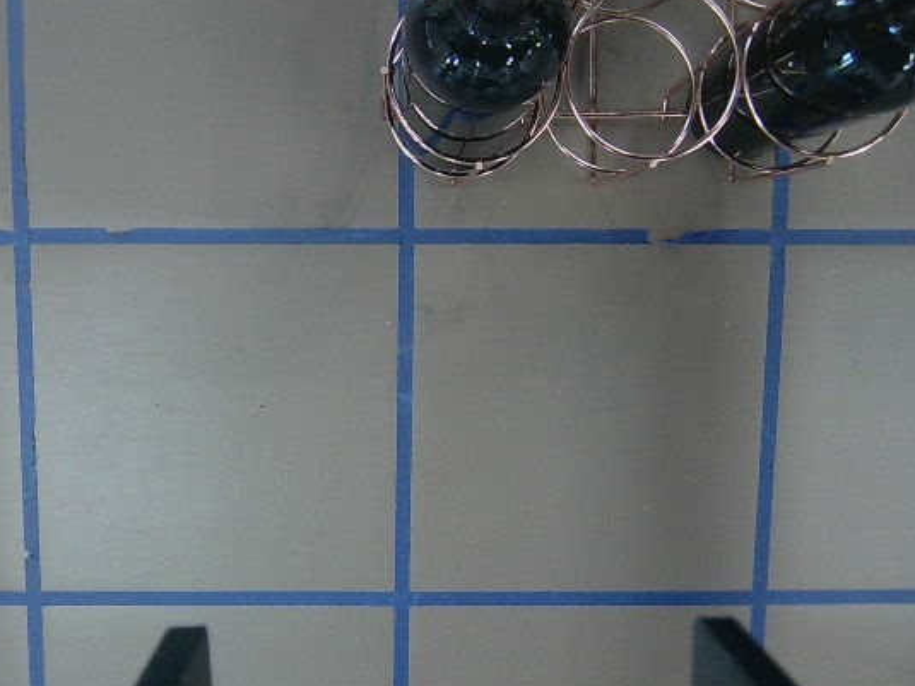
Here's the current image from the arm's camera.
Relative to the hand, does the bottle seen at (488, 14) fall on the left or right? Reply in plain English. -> Right!
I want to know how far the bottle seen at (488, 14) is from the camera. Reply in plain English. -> I'd estimate 31.1 cm.
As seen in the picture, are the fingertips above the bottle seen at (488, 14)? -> No.
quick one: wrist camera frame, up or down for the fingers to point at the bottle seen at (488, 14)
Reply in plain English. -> Go up.
